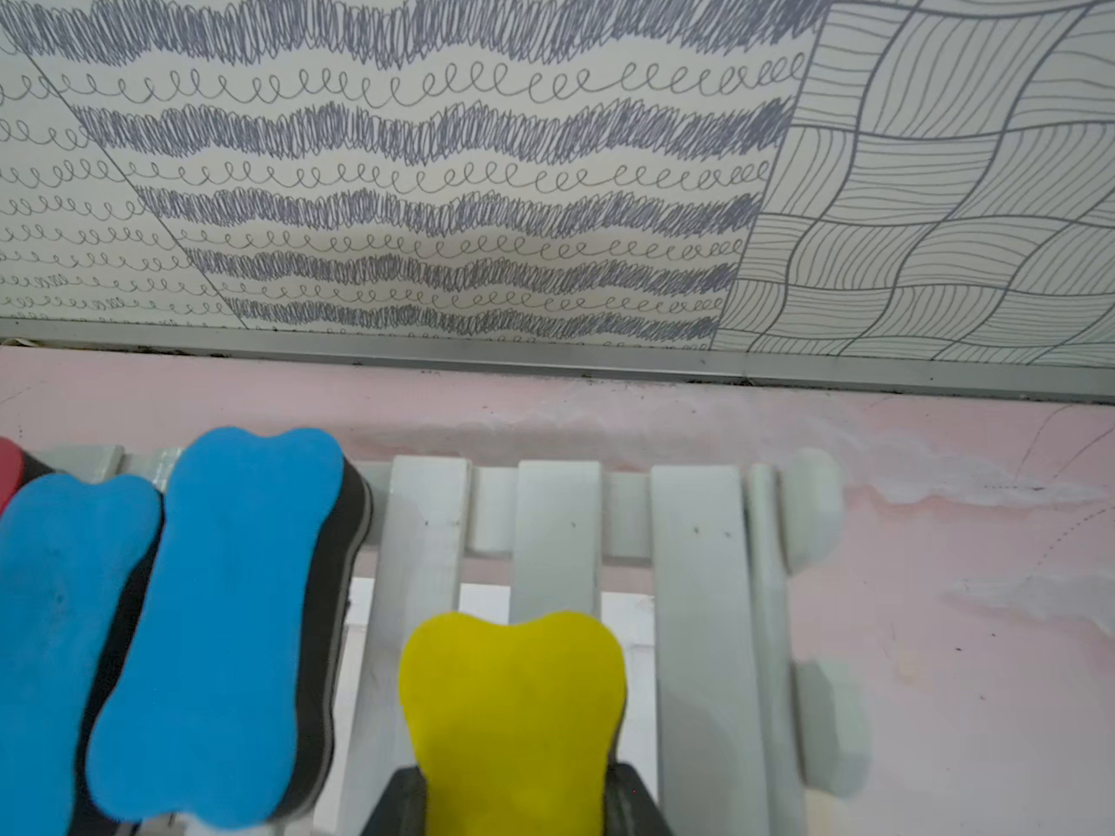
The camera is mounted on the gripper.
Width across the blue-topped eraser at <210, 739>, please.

1.5 in.

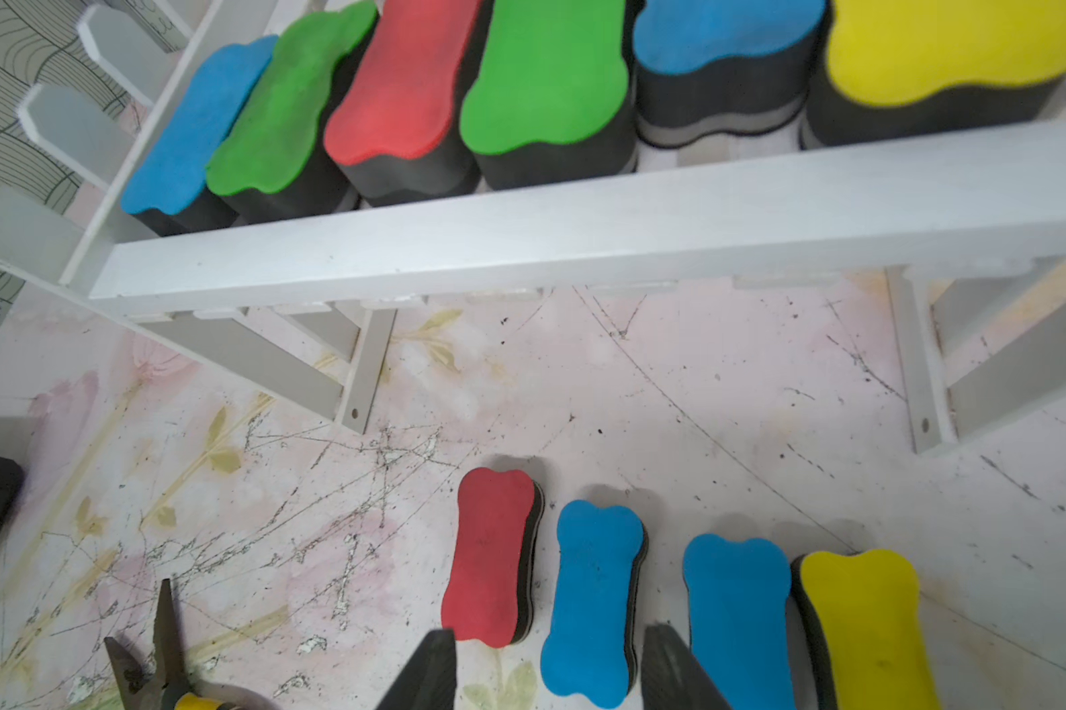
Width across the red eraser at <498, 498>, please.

1.4 in.

